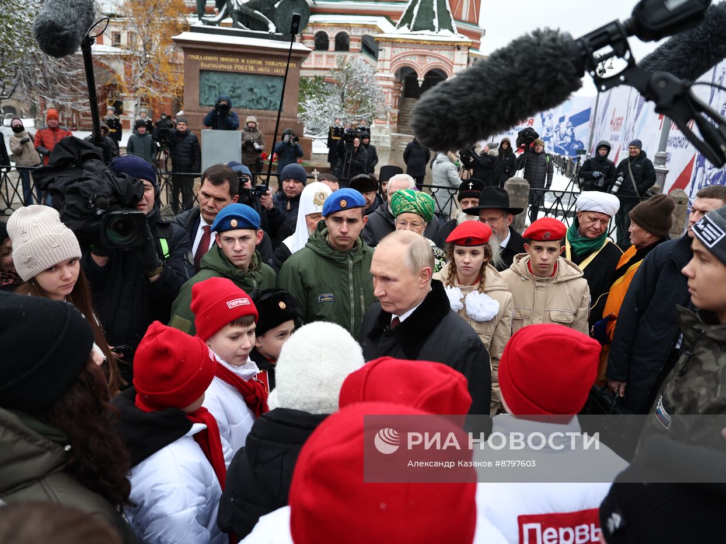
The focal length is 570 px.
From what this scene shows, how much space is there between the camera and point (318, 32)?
51.8 meters

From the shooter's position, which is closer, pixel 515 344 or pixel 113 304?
pixel 515 344

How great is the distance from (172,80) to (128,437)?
1568 inches

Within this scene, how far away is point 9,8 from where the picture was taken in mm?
18153

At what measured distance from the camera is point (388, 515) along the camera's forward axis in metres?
1.06

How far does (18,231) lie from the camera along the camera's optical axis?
276cm

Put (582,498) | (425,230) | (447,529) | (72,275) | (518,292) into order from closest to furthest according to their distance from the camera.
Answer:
(447,529), (582,498), (72,275), (518,292), (425,230)

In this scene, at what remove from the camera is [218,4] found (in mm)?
17895

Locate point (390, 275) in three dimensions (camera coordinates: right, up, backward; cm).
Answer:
(13, -2, -273)

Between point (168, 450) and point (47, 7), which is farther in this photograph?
point (47, 7)

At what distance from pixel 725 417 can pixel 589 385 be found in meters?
0.41

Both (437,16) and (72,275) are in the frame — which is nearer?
(72,275)

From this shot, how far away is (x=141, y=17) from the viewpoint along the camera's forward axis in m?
35.3

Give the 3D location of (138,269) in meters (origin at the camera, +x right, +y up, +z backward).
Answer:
(-1.37, 0.01, -3.45)

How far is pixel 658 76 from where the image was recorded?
1194mm

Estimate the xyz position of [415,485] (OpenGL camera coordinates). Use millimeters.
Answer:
(102, -417, -1100)

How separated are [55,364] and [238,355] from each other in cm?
121

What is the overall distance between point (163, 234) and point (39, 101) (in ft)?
114

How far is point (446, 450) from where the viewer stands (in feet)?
4.02

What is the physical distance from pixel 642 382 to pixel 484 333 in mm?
986

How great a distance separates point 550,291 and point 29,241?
3226 mm

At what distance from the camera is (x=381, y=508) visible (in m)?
1.06

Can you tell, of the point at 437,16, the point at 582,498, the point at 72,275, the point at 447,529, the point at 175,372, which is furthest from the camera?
the point at 437,16
